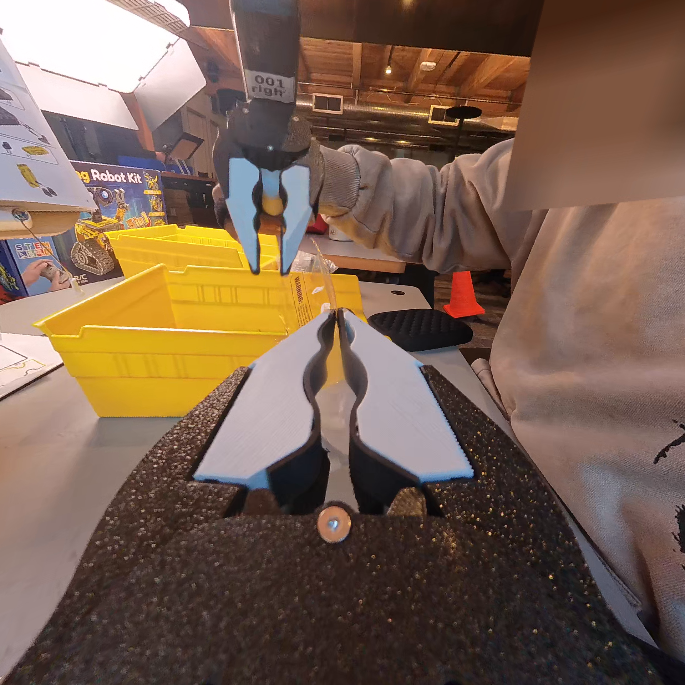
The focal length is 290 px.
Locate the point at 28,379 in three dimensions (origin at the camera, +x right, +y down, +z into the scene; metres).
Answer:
(-0.331, 0.039, 0.303)

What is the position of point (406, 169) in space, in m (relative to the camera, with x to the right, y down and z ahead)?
(0.085, -0.230, 0.383)

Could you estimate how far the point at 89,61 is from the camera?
20.48 inches

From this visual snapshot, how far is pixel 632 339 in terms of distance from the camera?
0.680 feet

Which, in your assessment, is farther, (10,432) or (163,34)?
(163,34)

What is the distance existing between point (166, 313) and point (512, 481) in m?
0.450

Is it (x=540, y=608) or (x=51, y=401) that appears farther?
(x=51, y=401)

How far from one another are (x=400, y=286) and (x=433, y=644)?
2.558 feet

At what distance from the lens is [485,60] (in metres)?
4.661

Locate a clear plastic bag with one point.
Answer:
[319, 293]

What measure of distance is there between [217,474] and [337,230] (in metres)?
1.042

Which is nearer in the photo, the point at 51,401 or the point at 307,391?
the point at 307,391

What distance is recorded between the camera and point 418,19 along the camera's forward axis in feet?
9.826

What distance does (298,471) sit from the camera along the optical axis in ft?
0.226

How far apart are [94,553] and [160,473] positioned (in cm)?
1.6

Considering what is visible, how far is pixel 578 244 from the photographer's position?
26.1 cm

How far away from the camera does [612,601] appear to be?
17.6 centimetres

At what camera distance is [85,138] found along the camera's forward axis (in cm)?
56.9
